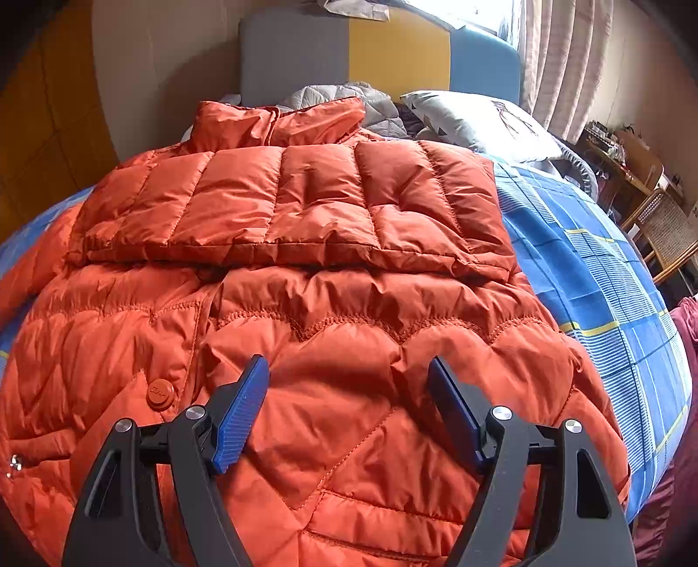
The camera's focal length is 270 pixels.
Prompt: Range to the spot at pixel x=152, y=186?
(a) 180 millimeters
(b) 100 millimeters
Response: a

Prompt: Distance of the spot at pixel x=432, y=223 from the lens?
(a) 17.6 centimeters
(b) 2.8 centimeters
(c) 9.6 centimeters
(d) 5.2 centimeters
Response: a

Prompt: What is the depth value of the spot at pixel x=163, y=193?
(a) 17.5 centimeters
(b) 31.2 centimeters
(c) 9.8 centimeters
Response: a

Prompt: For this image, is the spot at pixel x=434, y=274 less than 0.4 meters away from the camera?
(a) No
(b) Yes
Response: b

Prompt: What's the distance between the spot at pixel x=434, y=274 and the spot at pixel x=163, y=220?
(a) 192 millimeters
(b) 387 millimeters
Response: a

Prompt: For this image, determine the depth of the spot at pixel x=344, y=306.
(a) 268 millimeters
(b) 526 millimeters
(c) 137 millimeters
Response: c

